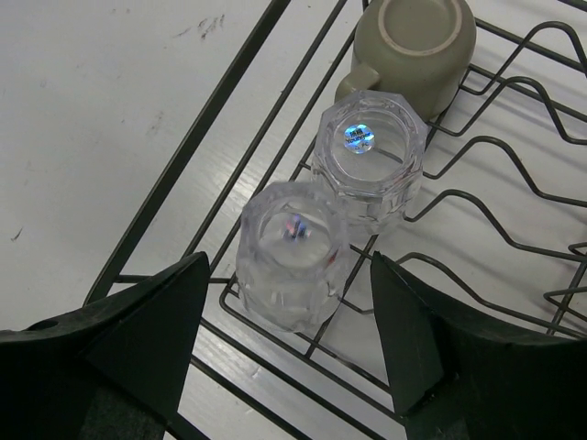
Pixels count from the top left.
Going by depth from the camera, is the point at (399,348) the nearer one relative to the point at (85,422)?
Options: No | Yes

No

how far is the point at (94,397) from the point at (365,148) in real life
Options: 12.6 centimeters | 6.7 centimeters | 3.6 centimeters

12.6 centimeters

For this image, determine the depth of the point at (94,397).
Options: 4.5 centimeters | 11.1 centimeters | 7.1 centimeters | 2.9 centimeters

7.1 centimeters

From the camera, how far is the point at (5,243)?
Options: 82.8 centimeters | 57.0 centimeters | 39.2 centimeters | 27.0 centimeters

27.0 centimeters

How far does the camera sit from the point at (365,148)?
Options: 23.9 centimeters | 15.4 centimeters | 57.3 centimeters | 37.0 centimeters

15.4 centimeters

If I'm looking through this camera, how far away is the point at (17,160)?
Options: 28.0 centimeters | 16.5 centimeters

28.0 centimeters

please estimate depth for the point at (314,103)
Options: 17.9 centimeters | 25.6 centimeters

25.6 centimeters

